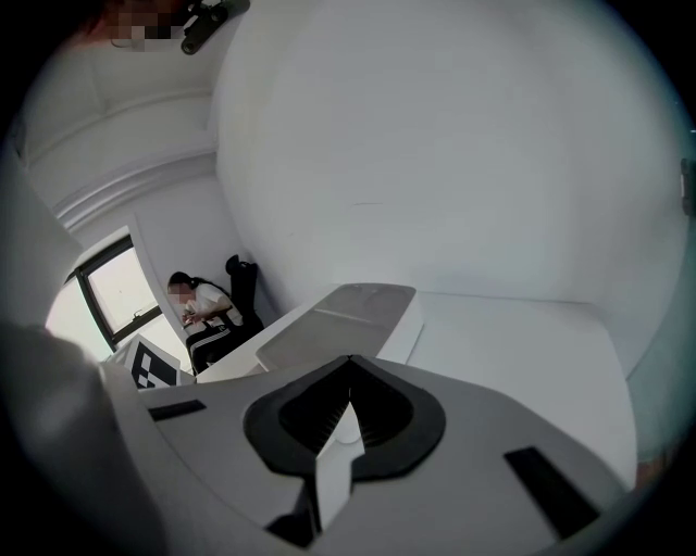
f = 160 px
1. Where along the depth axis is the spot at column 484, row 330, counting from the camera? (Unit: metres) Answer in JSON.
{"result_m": 0.238}
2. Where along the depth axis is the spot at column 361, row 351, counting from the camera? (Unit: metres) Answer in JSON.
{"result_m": 0.192}
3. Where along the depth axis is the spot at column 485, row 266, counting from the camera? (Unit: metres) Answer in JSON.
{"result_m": 0.282}
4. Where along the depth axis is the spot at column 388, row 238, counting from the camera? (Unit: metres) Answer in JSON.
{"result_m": 0.413}
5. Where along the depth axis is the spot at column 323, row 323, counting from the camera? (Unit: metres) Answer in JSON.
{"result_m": 0.273}
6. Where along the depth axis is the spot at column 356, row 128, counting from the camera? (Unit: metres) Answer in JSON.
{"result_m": 0.315}
